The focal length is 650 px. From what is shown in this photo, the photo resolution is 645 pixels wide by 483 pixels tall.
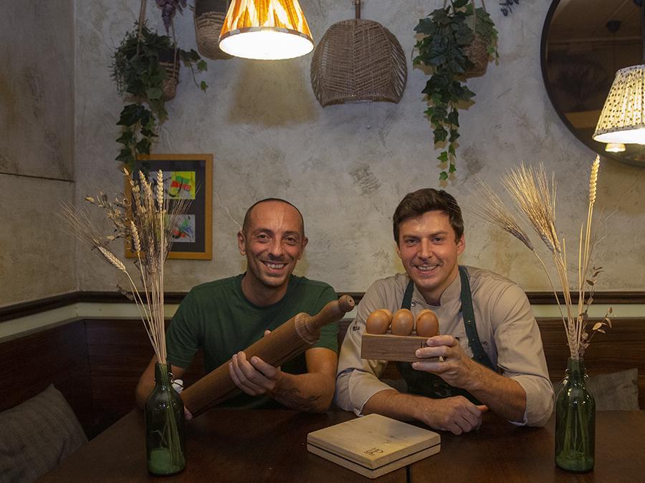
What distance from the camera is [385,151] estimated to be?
10.9 ft

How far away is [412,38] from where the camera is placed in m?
3.28

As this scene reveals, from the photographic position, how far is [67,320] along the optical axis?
11.1 ft

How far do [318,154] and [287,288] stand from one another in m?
0.99

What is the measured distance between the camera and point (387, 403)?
2.02 metres

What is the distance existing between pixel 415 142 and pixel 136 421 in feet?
6.38

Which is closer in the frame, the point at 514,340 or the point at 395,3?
the point at 514,340

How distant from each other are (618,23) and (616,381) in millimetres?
1726

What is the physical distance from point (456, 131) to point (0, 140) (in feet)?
6.71

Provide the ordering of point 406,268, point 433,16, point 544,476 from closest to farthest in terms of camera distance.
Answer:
point 544,476 < point 406,268 < point 433,16

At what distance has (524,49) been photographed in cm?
321

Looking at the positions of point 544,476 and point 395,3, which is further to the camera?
point 395,3

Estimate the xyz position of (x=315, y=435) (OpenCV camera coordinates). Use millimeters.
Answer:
(-17, 520, 1736)

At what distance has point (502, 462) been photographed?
162 centimetres

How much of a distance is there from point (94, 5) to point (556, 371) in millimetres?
3031

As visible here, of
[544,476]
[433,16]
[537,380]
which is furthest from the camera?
[433,16]

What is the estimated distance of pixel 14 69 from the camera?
302 cm

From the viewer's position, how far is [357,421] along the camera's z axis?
1.87 metres

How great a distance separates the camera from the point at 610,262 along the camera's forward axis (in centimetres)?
318

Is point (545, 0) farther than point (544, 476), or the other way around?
point (545, 0)

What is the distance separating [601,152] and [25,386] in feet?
9.42

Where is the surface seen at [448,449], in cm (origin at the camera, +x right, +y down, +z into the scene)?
(34, 56, 172)

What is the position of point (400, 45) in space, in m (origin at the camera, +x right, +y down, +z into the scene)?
(0.40, -0.99, 3.26)
